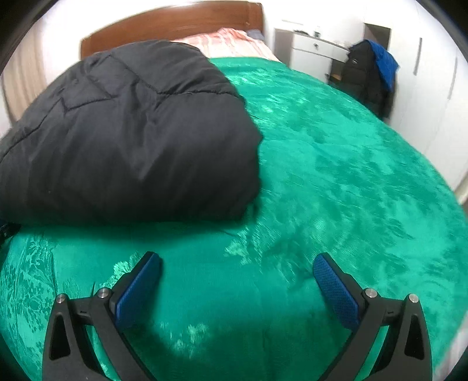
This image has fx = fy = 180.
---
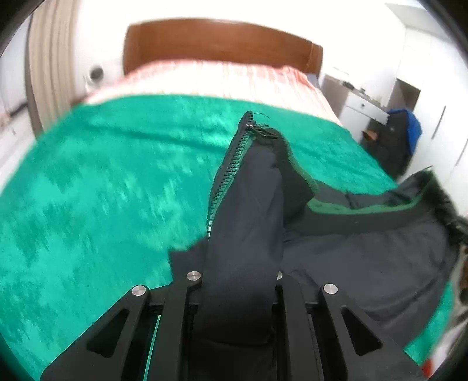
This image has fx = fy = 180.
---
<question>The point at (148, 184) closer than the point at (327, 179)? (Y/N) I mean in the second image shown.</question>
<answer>Y</answer>
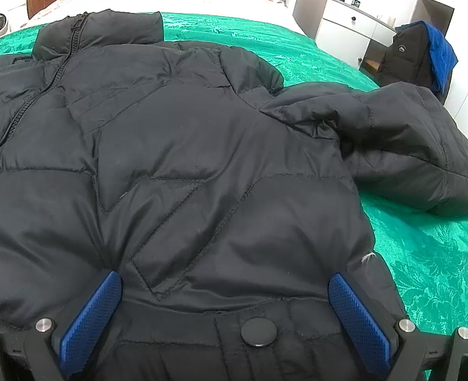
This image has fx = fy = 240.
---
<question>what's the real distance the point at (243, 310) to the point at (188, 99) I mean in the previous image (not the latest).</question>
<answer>about 92.8 cm</answer>
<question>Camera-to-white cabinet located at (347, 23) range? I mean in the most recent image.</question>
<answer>about 126.3 cm</answer>
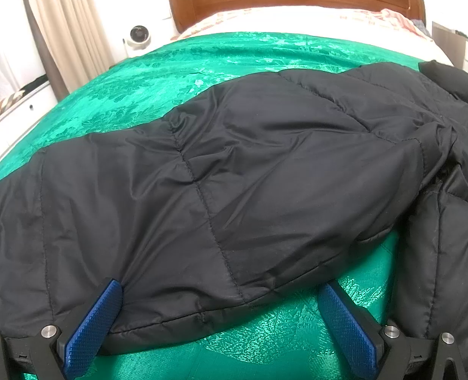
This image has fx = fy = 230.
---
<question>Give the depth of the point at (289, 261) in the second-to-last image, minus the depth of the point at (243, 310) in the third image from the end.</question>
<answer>4.3 cm</answer>
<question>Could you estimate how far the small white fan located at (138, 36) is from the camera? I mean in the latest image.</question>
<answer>about 157.8 cm</answer>
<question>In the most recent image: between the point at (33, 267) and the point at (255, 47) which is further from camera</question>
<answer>the point at (255, 47)</answer>
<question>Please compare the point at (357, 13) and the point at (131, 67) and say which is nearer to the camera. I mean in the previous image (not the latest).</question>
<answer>the point at (131, 67)</answer>
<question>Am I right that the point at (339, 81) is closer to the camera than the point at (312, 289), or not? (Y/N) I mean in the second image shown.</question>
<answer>N</answer>
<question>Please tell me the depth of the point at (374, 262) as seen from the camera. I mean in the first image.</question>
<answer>about 9.7 cm</answer>
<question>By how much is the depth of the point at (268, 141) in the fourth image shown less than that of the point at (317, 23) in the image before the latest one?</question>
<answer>119.4 cm</answer>
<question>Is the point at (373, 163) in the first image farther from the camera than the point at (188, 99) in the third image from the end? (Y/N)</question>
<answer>N</answer>
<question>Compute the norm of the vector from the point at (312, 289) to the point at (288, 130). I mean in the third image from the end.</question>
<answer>about 77.5 cm</answer>
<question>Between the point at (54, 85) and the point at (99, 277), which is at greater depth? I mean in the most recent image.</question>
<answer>the point at (54, 85)</answer>
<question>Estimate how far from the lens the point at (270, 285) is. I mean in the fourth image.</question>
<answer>about 8.0 cm</answer>
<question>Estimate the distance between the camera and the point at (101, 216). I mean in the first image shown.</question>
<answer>about 9.0 cm</answer>
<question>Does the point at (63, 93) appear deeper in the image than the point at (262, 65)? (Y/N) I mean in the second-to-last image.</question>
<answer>N</answer>
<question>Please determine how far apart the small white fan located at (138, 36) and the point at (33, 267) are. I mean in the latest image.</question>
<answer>about 216.2 cm</answer>
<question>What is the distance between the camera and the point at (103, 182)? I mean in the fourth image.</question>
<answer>about 11.2 cm</answer>
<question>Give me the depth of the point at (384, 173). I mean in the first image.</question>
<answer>about 15.6 cm</answer>
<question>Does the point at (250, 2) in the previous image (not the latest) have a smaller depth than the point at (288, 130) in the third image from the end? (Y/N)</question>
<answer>N</answer>
